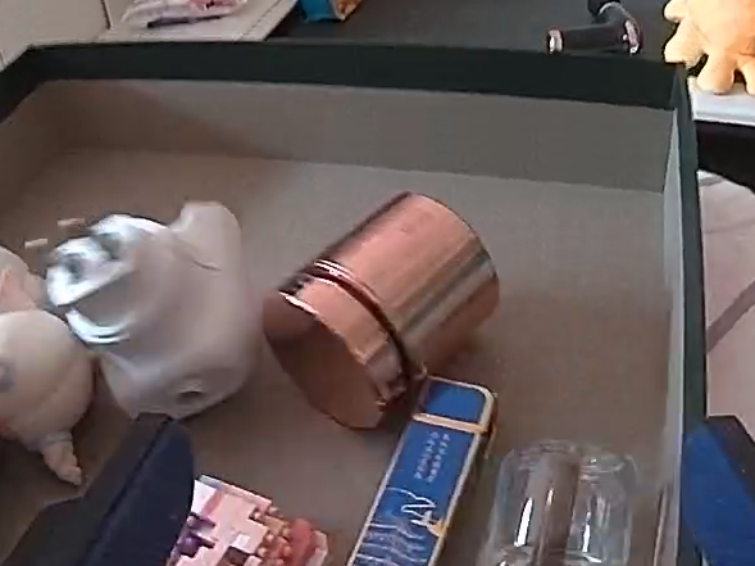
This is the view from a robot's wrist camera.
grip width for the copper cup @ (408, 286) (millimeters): 42
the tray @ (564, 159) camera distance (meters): 0.294
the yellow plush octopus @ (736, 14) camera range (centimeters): 92.4
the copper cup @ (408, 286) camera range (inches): 7.9
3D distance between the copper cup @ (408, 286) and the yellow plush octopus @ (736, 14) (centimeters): 86.9
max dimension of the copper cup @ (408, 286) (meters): 0.062
